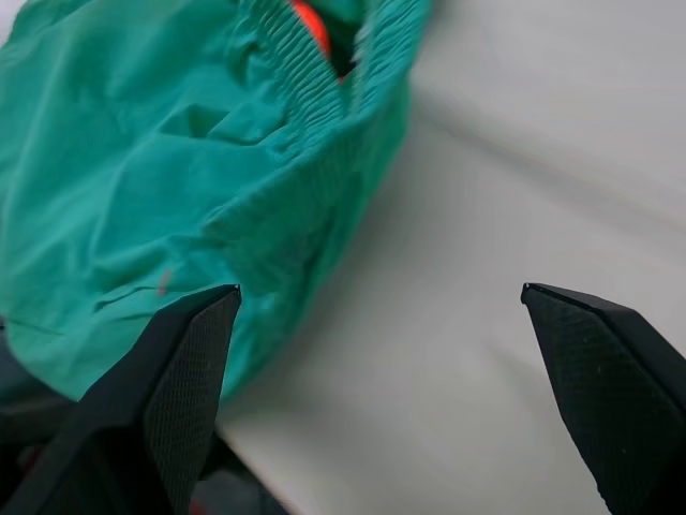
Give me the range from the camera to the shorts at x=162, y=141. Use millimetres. roughly 165 millimetres
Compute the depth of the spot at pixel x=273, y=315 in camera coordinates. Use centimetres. roughly 13.0 centimetres
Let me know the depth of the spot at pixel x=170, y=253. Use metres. roughly 0.147 metres
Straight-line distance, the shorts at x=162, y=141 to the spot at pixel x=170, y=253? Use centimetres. roughly 4.9 centimetres
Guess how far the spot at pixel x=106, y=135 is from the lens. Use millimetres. roughly 192 millimetres
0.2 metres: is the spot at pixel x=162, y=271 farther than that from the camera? no
